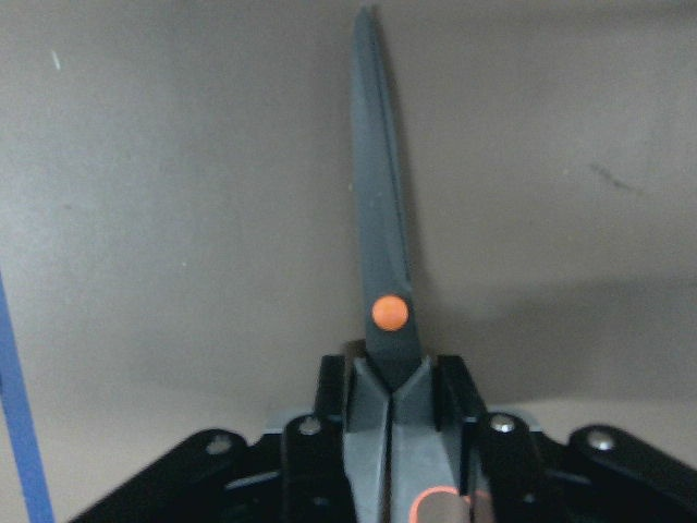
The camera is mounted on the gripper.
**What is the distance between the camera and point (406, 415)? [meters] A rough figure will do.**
0.14

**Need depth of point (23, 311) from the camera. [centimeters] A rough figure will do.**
16

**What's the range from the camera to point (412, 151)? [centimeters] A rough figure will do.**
14

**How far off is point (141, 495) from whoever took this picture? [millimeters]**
88

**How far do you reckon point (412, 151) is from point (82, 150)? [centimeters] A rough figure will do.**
10

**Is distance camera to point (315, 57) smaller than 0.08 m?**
no

